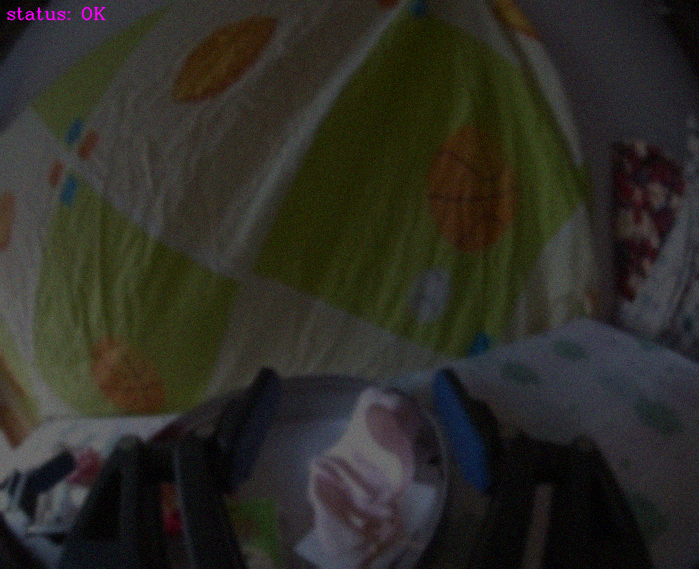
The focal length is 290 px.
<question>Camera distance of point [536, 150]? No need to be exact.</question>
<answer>30 cm</answer>
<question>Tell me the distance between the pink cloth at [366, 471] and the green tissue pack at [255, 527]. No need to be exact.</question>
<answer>9 cm</answer>
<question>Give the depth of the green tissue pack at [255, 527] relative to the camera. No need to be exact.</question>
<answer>13 cm</answer>
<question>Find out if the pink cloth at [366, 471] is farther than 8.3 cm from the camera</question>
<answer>yes</answer>
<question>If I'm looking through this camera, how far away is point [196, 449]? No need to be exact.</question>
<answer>6 cm</answer>
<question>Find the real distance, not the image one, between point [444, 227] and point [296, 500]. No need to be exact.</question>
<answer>33 cm</answer>
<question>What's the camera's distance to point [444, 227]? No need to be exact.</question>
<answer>33 cm</answer>
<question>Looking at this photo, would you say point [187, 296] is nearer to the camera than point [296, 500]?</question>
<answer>no</answer>
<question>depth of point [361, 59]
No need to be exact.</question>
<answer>27 cm</answer>
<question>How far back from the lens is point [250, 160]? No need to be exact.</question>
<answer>28 cm</answer>
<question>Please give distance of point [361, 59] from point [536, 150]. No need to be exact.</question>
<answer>26 cm</answer>
